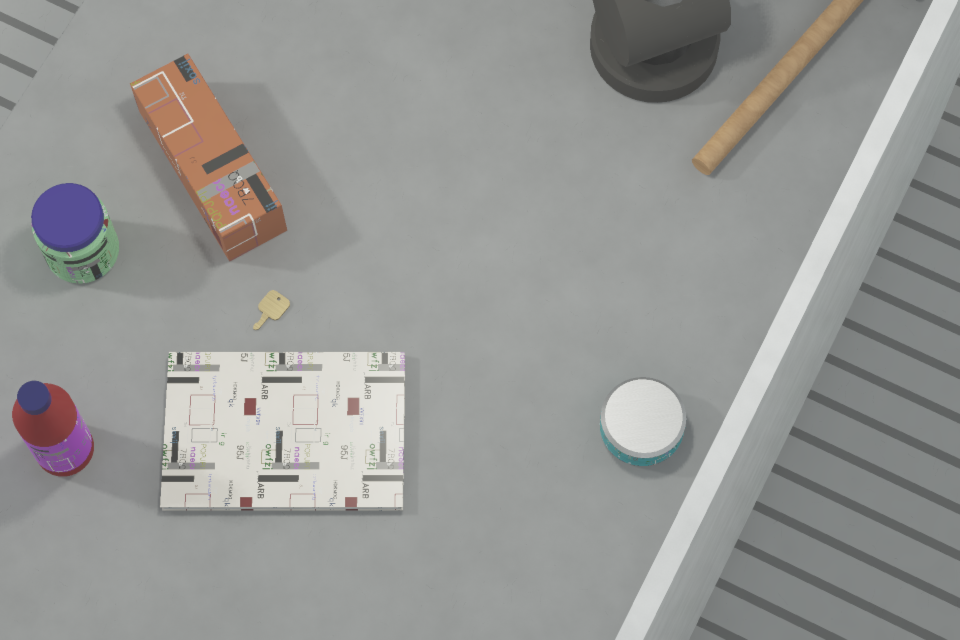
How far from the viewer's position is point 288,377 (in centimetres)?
223.9

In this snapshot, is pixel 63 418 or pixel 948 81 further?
pixel 948 81

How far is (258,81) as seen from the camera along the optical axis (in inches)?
93.50

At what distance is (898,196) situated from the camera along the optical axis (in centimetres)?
290.4

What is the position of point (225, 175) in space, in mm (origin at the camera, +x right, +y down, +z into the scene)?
(-260, -148, 2262)

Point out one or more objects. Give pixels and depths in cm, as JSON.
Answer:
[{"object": "jar", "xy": [74, 233], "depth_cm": 221.0}, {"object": "can", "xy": [642, 421], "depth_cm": 219.5}]

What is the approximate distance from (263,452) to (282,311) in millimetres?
156

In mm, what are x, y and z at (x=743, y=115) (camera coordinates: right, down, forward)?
(277, -215, 2326)

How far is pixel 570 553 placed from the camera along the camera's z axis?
85.93 inches

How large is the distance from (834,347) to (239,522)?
3.774 feet

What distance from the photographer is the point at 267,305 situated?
89.68 inches

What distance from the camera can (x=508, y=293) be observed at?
228.3 centimetres

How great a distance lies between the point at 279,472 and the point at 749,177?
583 millimetres

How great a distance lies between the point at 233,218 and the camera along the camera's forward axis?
7.363ft

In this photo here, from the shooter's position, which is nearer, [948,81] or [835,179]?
[835,179]

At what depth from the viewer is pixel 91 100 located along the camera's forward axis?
7.771 ft

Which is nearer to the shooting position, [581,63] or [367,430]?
[367,430]

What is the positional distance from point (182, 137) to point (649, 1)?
498 millimetres
